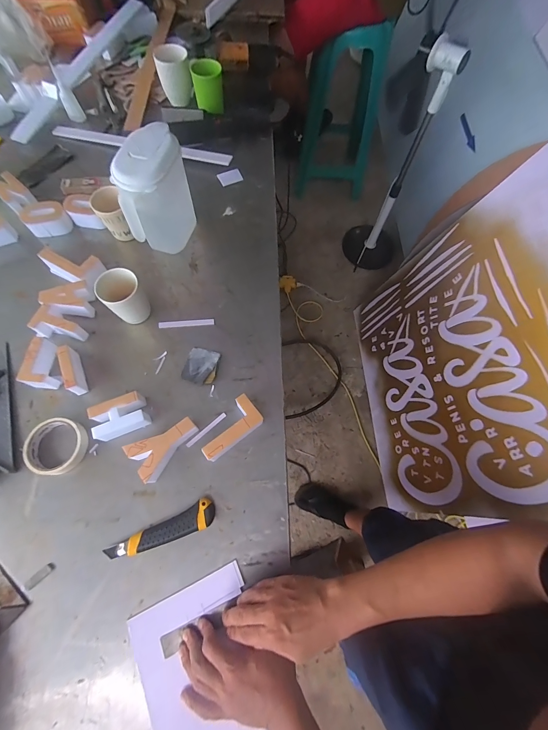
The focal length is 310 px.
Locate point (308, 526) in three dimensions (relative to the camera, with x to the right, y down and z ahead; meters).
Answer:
(0.131, 0.619, 1.174)

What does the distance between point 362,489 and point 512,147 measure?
1365 millimetres

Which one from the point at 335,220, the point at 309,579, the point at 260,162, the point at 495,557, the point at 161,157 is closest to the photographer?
the point at 495,557

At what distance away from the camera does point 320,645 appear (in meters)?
0.366

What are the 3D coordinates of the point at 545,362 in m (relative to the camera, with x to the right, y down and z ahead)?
(0.659, -0.006, 0.746)

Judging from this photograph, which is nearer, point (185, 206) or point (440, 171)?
point (185, 206)

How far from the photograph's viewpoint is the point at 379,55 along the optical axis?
4.138 ft

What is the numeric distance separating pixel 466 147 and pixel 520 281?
85.8 centimetres

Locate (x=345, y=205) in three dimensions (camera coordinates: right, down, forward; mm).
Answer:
(420, -942, 1814)

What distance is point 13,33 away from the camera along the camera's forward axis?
2.837 ft

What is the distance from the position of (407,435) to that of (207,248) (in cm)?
93.4

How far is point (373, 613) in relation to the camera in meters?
0.355

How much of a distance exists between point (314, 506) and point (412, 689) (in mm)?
711

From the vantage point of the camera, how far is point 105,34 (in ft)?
2.976

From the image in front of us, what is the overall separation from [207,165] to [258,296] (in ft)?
1.319

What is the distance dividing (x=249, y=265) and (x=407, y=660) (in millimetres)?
772

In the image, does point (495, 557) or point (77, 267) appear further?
point (77, 267)

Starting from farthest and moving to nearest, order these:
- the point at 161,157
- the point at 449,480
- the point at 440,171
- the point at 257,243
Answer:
the point at 440,171, the point at 449,480, the point at 257,243, the point at 161,157

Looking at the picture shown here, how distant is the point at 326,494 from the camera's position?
121.5 cm

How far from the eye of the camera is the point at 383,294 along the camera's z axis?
4.218ft

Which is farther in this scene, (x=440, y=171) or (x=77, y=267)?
(x=440, y=171)

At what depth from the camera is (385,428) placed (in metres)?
1.228

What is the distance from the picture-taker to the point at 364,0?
3.506ft
